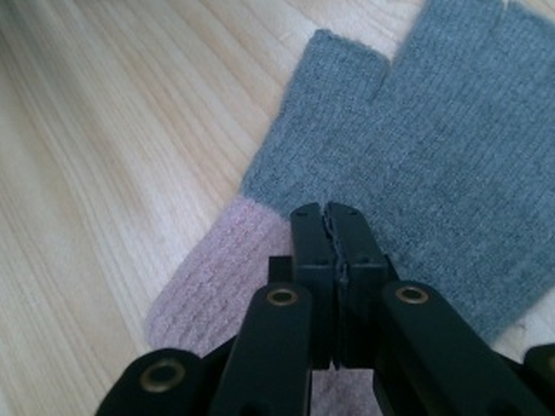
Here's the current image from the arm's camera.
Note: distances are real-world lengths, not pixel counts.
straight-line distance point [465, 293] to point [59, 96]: 15 cm
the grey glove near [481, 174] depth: 11 cm
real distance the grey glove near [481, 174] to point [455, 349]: 7 cm
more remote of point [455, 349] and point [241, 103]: Point [241, 103]
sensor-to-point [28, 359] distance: 13 cm
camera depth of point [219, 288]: 12 cm
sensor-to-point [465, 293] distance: 10 cm
